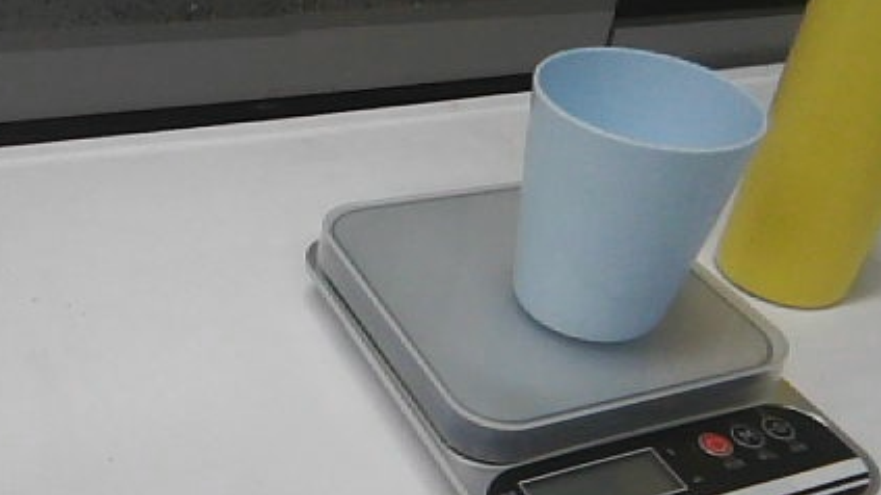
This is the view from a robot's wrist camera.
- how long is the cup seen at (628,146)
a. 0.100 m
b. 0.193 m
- a.
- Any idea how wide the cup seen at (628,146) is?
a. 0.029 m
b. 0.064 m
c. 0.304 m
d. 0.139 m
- b.
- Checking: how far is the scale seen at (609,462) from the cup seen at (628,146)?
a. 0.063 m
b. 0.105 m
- b.
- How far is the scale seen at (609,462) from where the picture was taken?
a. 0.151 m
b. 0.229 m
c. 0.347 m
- c.
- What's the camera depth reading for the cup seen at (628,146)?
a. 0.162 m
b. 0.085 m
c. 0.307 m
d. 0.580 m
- c.
